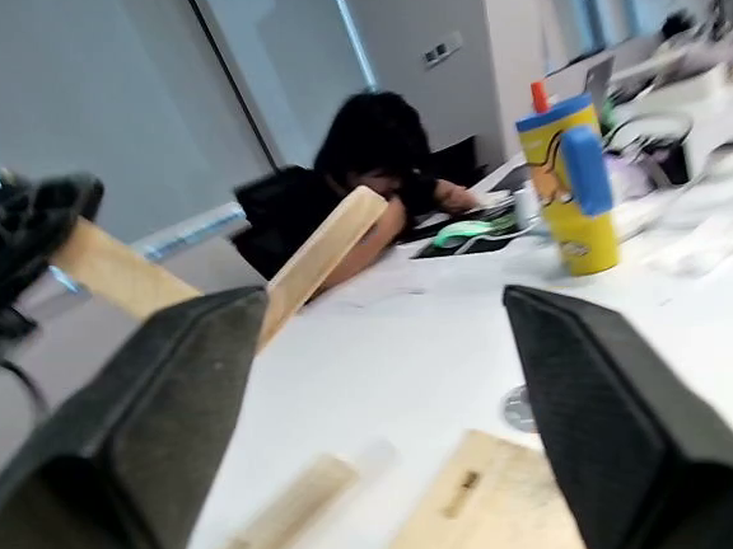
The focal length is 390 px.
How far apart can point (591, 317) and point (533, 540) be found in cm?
19.4

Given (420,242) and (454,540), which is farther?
(420,242)

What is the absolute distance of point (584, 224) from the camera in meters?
0.455

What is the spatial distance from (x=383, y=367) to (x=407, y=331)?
0.088 meters

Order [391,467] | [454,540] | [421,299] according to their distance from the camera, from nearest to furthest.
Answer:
1. [454,540]
2. [391,467]
3. [421,299]

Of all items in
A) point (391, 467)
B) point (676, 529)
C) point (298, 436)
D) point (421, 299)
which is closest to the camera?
point (676, 529)

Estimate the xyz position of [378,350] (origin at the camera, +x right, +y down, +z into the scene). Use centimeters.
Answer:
(1.7, 10.6, 53.3)

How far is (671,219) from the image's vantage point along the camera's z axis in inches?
20.43

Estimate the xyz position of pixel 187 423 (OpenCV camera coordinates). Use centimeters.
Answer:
(-3.0, 2.5, 6.4)

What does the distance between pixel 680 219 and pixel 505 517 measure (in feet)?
1.618

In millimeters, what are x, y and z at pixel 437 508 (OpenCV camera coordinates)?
(45, 150, 242)

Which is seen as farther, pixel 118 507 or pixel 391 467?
pixel 391 467

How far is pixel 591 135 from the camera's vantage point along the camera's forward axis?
0.384 meters

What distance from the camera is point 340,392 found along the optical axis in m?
0.472

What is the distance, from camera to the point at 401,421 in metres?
0.371

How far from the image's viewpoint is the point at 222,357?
74 millimetres

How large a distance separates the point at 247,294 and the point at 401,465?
28.2 cm

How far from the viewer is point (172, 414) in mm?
61

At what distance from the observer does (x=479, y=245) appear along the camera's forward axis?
2.458 feet

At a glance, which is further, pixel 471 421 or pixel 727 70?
pixel 727 70

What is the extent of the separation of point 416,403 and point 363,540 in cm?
14.0

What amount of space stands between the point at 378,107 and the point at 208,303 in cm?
90.2

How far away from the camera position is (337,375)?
1.678 feet
